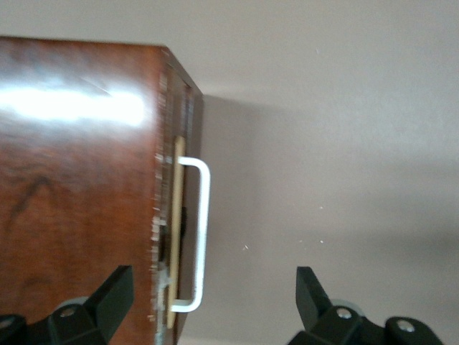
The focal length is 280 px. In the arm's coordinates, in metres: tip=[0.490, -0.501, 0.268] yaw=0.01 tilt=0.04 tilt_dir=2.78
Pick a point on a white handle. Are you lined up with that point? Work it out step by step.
White handle: pixel (182, 305)
Going straight down, the gripper lands at: (232, 201)
Offset right in the picture ≈ -0.049 m
Offset up in the picture ≈ -0.084 m
Picture right, in the arm's axes = (cos(yaw), sin(yaw)) = (cos(0.01), sin(0.01)) = (1.000, 0.010)
Picture up, in the arm's axes = (-sin(yaw), cos(yaw)) = (-0.010, 1.000)
Move = offset right × picture right + offset up × picture up = -0.049 × (1.000, 0.010) + (-0.084) × (-0.010, 1.000) = (-0.048, -0.084) m
Target = tip + move = (0.490, -0.501) + (-0.048, -0.084) = (0.442, -0.585) m
Length of the move = √((-0.048)² + (-0.084)²) = 0.097 m
Lined up (within 0.02 m)? 0.097 ≥ 0.02, so no
